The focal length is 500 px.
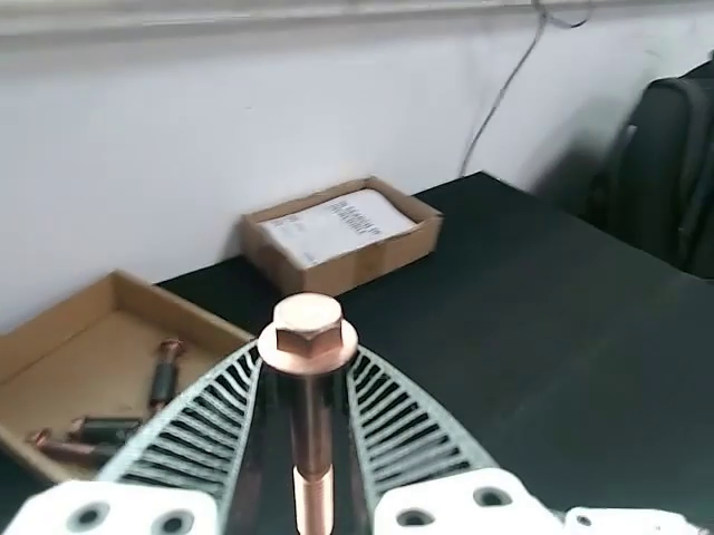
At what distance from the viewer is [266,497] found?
1.114ft

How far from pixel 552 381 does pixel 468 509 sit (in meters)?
0.416

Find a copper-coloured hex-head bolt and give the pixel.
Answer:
(308,430)

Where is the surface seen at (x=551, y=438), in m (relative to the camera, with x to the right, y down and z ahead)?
(0.155, 0.137, 0.403)

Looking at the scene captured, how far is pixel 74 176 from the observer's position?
1.276 ft

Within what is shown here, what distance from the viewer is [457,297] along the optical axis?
530 millimetres

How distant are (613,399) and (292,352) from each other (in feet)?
1.364

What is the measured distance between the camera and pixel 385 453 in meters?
0.088

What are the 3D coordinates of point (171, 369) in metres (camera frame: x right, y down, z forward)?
(-0.142, 0.079, 0.387)

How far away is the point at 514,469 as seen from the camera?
0.378 meters

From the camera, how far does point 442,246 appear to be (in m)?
0.600

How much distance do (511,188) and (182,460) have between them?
0.724 m

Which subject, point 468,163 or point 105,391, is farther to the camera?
point 468,163

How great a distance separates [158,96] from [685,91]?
0.788 metres

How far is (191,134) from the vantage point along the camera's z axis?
1.433 ft

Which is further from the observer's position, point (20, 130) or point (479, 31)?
point (479, 31)

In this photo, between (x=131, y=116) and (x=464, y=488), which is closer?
(x=464, y=488)

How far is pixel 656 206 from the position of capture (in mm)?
780
